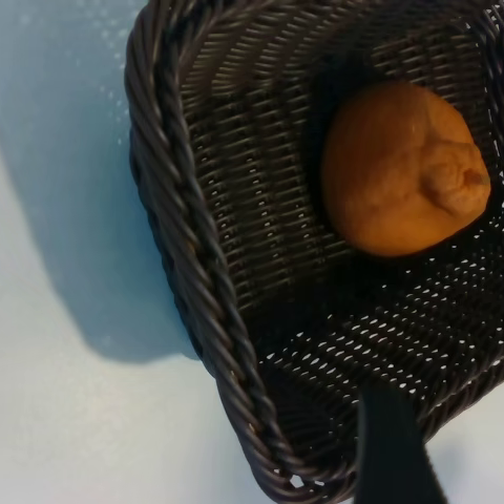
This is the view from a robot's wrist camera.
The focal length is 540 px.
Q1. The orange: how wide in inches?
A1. 3.0

